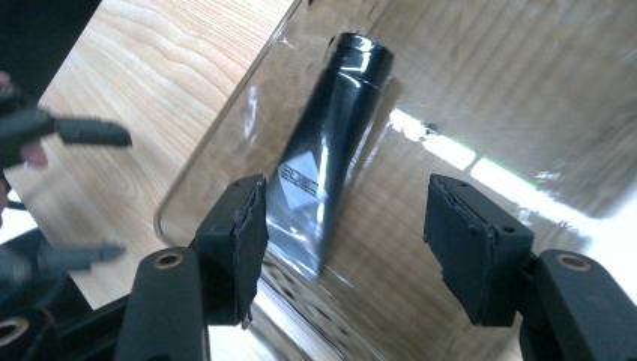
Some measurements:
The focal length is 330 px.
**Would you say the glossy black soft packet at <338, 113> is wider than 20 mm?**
yep

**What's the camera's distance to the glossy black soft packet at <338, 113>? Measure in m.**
0.187

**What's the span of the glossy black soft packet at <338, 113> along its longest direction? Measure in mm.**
144

